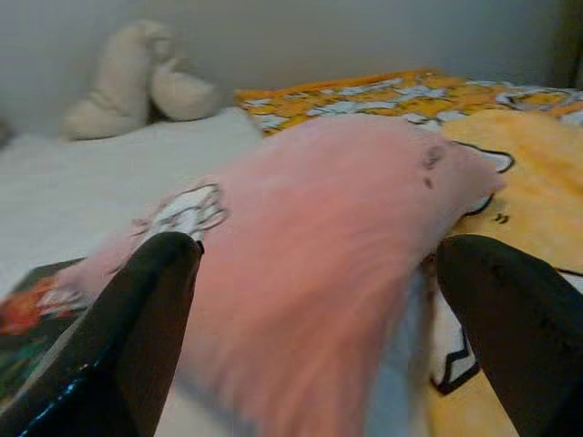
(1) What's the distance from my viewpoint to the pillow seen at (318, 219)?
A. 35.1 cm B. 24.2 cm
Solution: B.
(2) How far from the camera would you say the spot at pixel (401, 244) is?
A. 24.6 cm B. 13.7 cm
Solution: A.
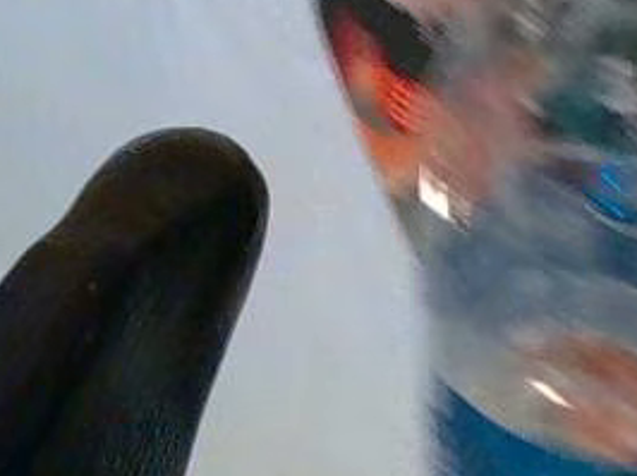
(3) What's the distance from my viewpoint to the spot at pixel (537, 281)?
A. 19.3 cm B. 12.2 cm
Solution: B.
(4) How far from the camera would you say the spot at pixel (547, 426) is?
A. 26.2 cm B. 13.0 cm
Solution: B.
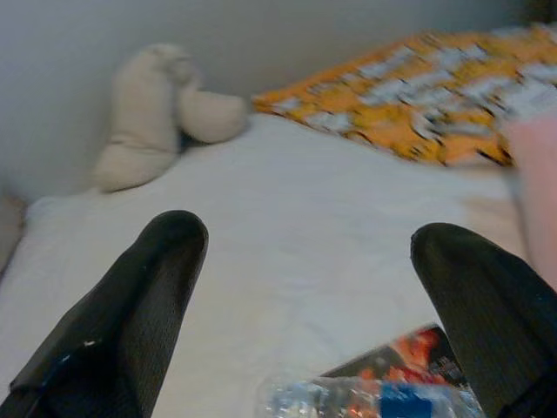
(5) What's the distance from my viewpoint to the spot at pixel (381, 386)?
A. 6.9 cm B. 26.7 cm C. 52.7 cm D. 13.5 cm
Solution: B.
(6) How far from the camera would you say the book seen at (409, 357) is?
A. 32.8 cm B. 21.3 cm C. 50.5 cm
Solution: A.
